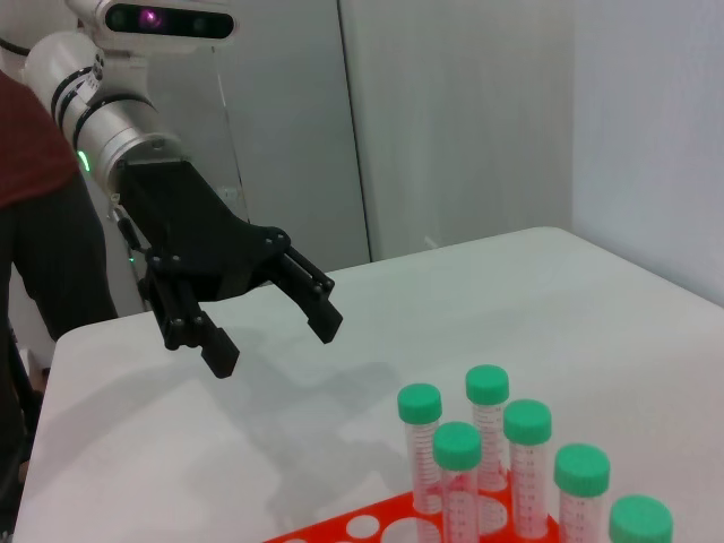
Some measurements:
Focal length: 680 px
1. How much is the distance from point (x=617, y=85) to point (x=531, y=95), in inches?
Estimated: 22 inches.
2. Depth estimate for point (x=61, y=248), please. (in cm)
132 centimeters from the camera.
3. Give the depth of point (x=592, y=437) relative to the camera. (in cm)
Close to 50 centimeters.
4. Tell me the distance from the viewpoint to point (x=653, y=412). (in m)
About 0.53 meters from the camera.
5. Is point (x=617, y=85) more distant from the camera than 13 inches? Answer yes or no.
Yes.
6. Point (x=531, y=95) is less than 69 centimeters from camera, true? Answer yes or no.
No.
